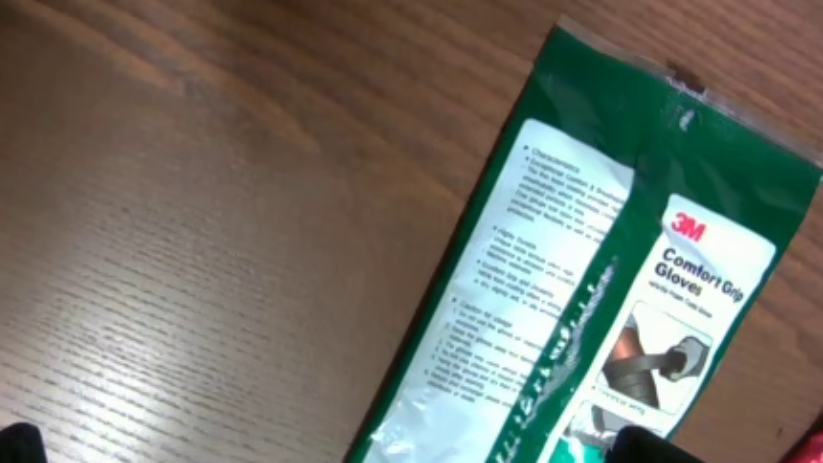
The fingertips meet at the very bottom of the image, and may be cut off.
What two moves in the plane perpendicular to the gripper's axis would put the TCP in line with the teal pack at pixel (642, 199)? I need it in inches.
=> Right: 5.2 in, down: 1.0 in
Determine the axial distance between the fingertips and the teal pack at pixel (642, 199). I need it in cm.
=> ~16.6 cm
